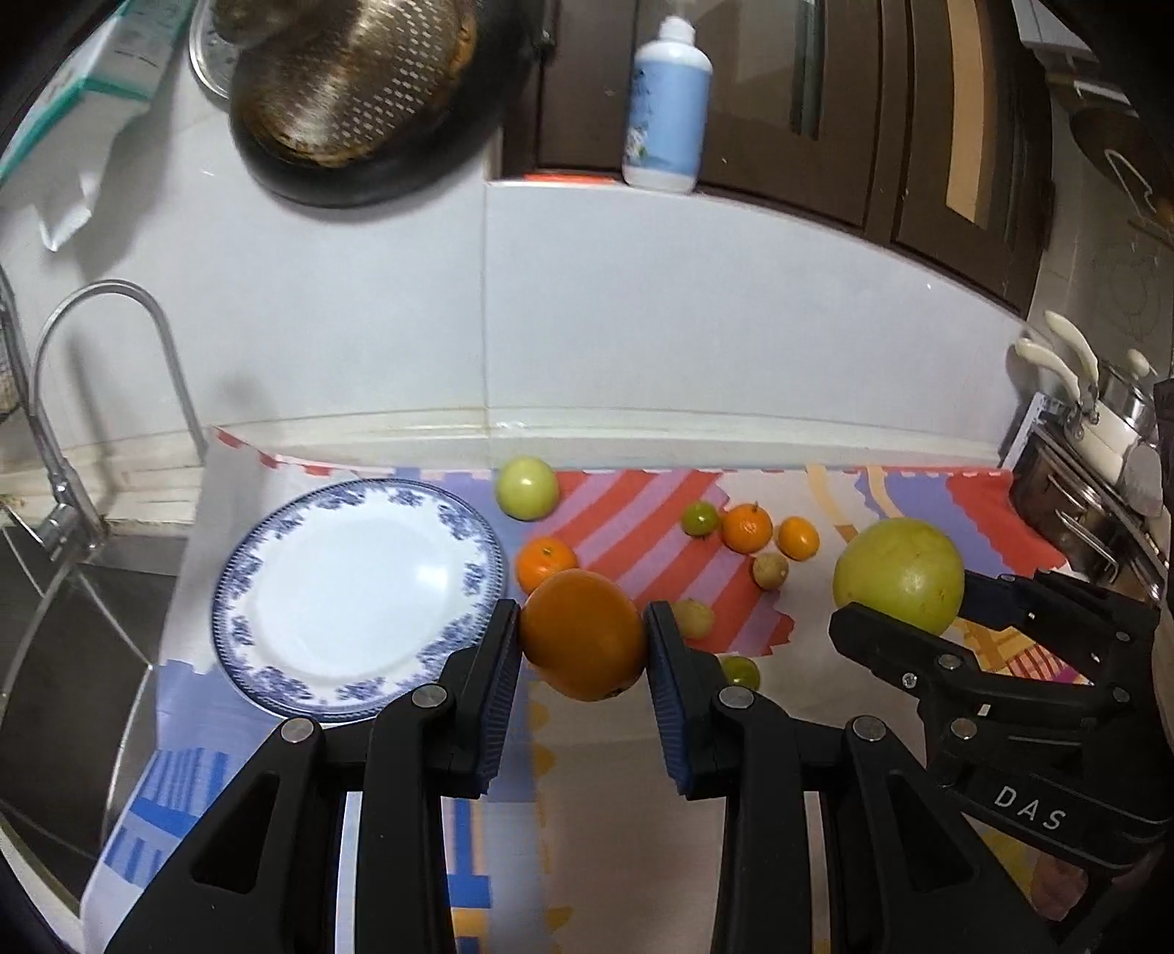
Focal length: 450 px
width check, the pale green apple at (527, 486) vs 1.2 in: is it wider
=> yep
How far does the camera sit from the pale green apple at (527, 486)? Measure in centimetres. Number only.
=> 33.1
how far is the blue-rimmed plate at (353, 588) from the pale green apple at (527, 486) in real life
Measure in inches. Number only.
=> 5.7
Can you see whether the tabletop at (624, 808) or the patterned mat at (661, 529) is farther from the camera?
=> patterned mat
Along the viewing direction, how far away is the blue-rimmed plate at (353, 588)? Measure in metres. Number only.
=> 0.277
